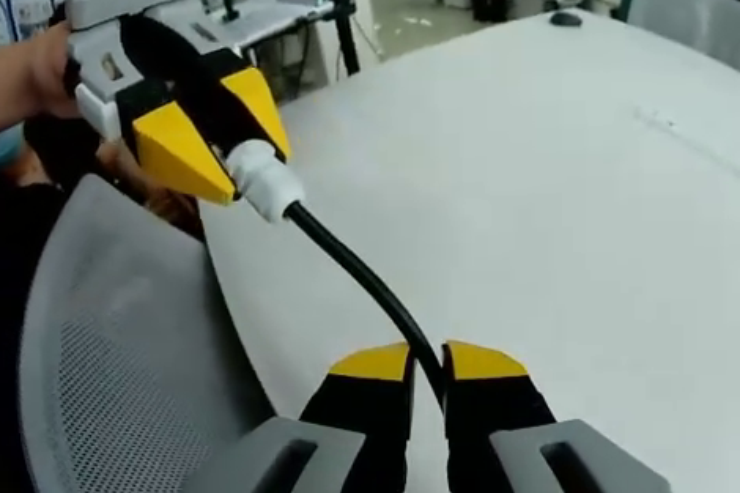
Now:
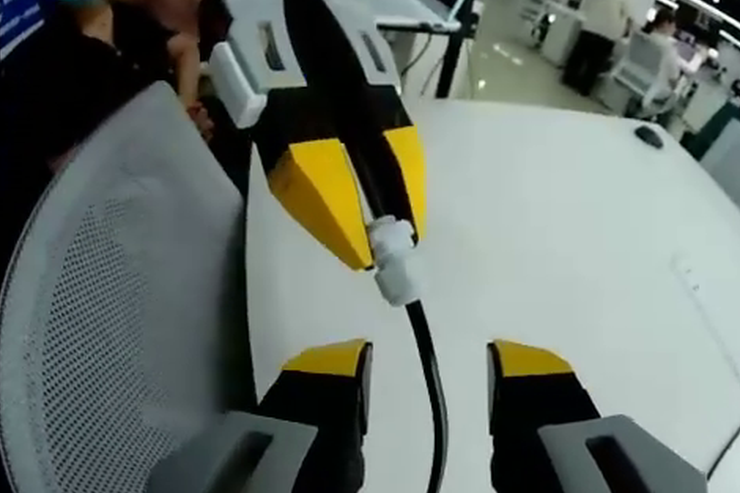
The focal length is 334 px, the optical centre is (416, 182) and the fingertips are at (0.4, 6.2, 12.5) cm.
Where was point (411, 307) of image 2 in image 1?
[293, 214]
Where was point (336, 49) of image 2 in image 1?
[169, 45]
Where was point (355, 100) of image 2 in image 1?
[193, 72]
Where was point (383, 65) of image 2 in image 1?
[214, 37]
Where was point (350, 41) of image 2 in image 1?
[181, 34]
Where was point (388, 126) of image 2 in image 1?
[224, 76]
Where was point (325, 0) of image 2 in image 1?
[155, 18]
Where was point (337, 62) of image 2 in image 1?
[171, 52]
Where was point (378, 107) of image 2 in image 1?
[214, 68]
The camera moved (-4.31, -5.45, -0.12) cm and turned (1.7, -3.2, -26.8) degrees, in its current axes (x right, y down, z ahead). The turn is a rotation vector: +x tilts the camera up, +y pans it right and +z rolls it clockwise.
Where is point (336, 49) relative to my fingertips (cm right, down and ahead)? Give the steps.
Match in image 1: (169, 45)
Lens distortion: too large to triangulate
Estimated depth ≈ 13.4 cm
Right of the camera ≈ -3.5 cm
Down from the camera ≈ -5.8 cm
From the fingertips = (right, down, depth) − fingertips = (-3.5, -5.8, 13.4) − (0.4, 6.2, 12.5) = (-3.9, -12.0, 0.9) cm
If I closed now, would that point be between the fingertips? no
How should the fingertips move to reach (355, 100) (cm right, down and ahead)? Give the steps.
Match in image 1: (193, 72)
Lens distortion: too large to triangulate
Estimated depth ≈ 13.2 cm
Right of the camera ≈ -2.5 cm
Down from the camera ≈ -3.4 cm
From the fingertips = (right, down, depth) − fingertips = (-2.5, -3.4, 13.2) − (0.4, 6.2, 12.5) = (-2.9, -9.6, 0.7) cm
If I closed now, would that point be between the fingertips? no
